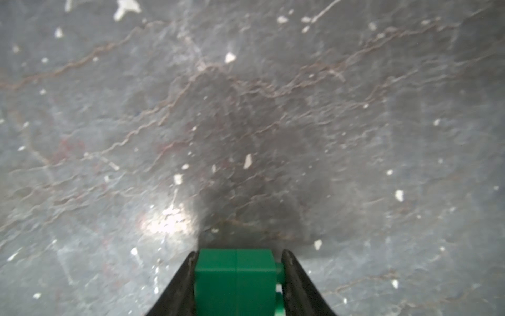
- the green brick located at [236, 276] offset from gripper (L/R): 0.004 metres left
